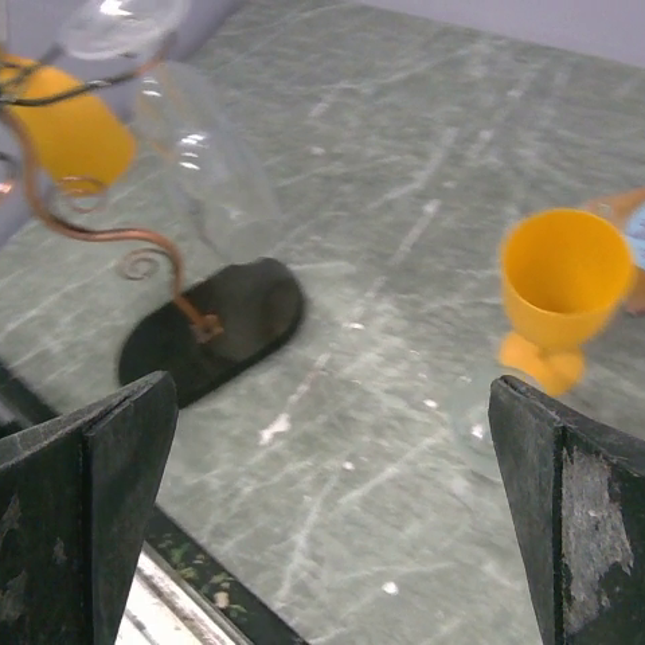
Is the breadth of the yellow goblet located at (x=567, y=268) smaller than 3.3 cm? Return a boolean.
False
Estimate the distance between the camera and the yellow goblet located at (x=567, y=268). Tell me briefly.
Roughly 39.5 cm from the viewpoint.
